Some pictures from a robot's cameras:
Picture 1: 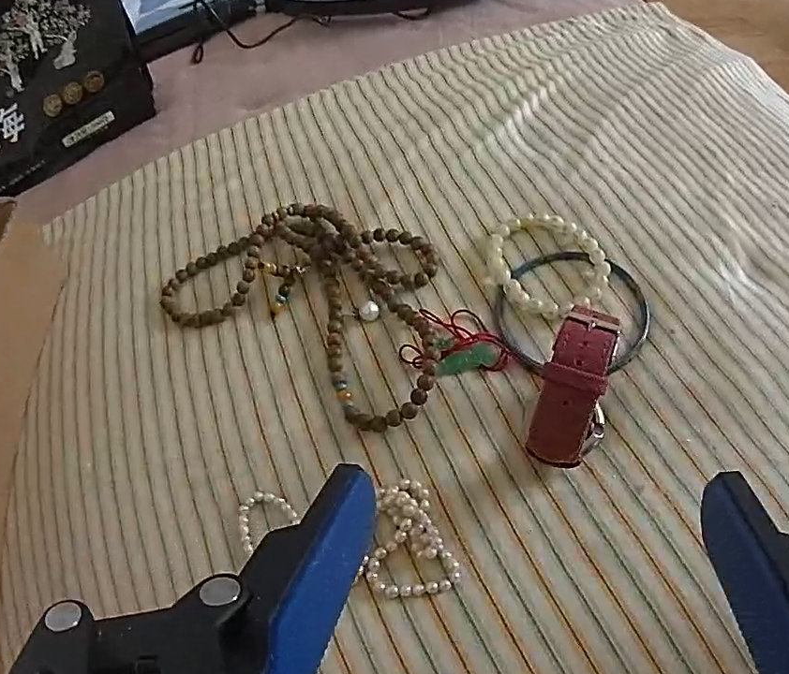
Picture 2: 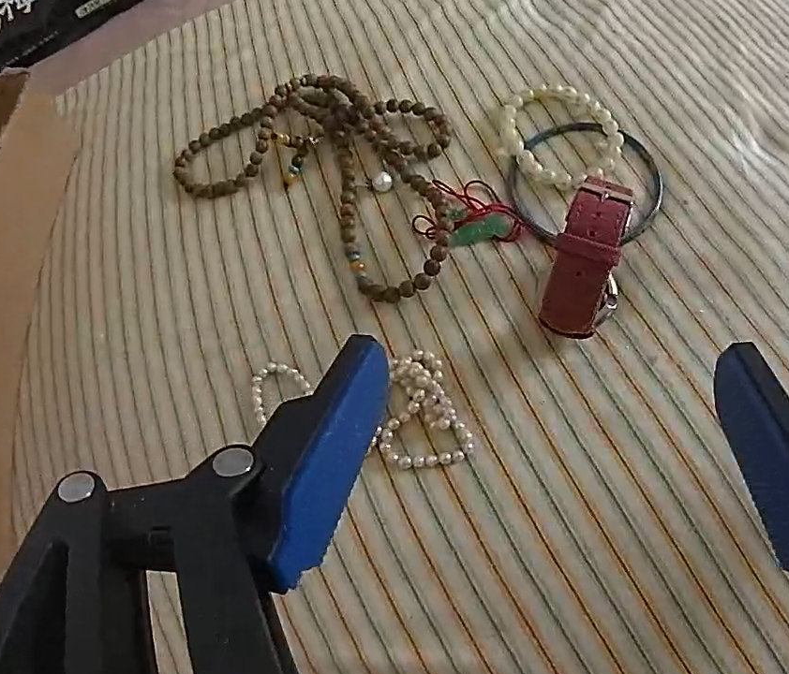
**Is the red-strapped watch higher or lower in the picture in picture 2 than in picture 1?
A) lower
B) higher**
B

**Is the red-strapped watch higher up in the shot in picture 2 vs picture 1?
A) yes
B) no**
A

